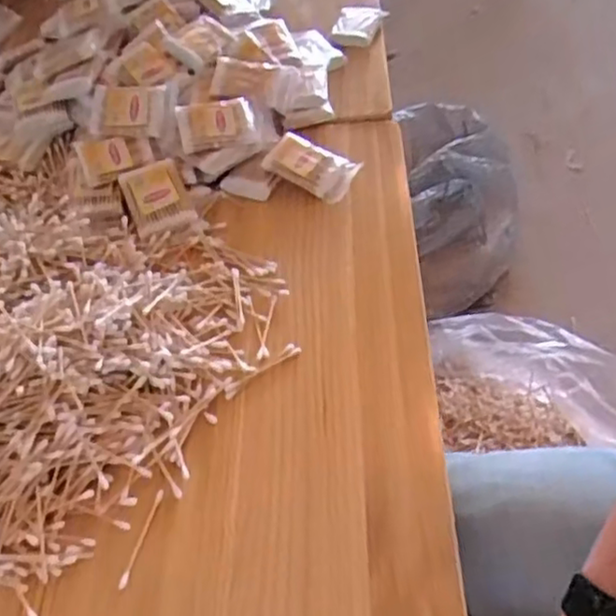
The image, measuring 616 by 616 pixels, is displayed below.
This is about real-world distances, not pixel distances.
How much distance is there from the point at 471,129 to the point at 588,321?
1.396ft

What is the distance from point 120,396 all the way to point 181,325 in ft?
0.28

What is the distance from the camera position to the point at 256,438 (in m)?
0.54

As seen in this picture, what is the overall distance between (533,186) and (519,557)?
1045 millimetres

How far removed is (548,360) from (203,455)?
0.59 m

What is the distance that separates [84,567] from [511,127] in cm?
127.2

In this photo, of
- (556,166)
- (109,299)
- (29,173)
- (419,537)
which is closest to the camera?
(419,537)

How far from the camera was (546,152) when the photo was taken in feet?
4.69

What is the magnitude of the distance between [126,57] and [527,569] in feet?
2.10

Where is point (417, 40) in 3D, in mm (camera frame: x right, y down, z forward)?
(284, -696, 1758)

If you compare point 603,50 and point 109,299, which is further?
point 603,50

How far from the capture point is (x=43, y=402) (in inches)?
19.74

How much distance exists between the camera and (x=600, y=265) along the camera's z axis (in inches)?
51.38

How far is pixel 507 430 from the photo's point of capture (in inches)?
36.59

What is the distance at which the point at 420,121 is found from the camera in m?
1.29

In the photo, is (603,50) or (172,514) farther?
(603,50)

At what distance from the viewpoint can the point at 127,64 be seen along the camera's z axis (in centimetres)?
73.3

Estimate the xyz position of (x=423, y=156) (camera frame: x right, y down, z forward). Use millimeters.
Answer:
(220, -289, 1286)

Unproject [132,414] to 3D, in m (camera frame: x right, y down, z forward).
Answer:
(-0.144, 0.087, 0.543)

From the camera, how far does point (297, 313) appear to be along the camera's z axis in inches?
23.96

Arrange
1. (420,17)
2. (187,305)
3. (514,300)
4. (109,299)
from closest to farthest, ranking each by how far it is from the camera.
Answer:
(109,299)
(187,305)
(514,300)
(420,17)

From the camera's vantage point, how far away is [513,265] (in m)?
1.31

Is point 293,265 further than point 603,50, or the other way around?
point 603,50
